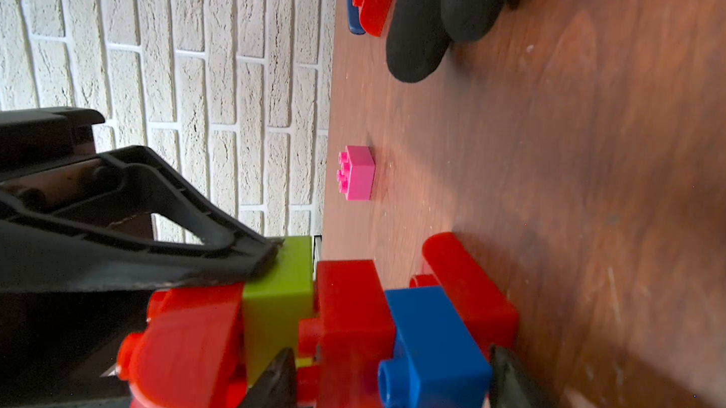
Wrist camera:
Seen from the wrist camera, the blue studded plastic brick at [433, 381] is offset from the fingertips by 0.8 centimetres right.
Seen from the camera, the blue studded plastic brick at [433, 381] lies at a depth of 7.6 centimetres.
